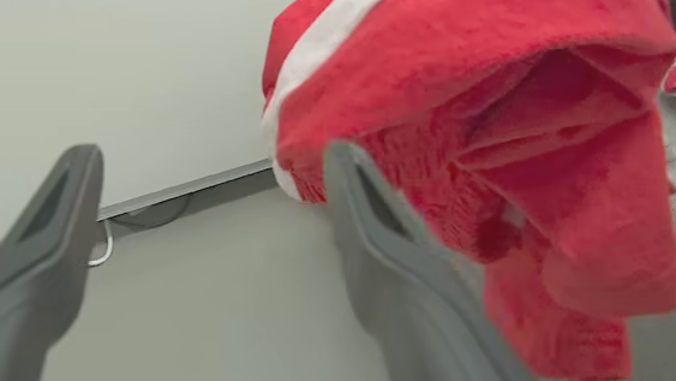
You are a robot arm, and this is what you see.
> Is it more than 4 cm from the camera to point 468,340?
yes
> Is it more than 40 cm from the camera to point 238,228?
yes
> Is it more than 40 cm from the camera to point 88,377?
yes
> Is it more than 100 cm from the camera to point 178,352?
no
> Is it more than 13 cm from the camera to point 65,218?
no
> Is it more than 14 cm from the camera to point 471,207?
yes
